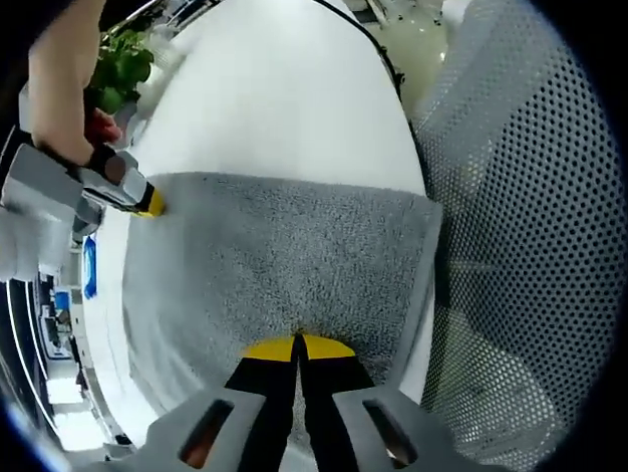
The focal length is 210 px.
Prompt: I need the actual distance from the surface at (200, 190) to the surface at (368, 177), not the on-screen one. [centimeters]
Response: approx. 13.7 cm

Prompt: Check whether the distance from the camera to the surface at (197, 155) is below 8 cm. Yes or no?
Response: no

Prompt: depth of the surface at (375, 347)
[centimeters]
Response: approx. 9.7 cm

